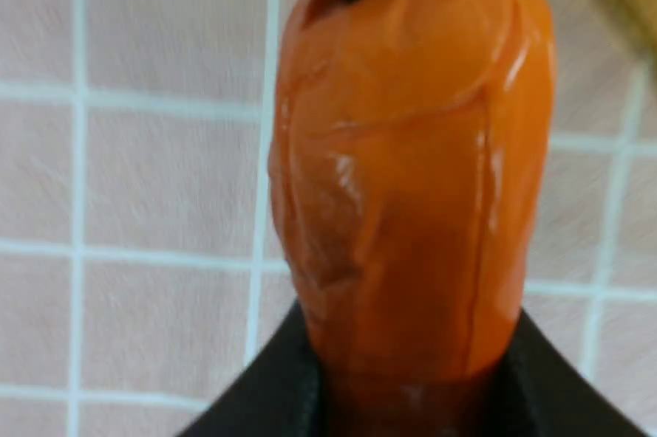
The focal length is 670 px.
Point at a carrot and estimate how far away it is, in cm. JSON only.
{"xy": [415, 76], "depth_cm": 7.1}
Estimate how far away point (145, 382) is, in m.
0.171
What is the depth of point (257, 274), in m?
0.164
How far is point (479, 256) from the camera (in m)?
0.075
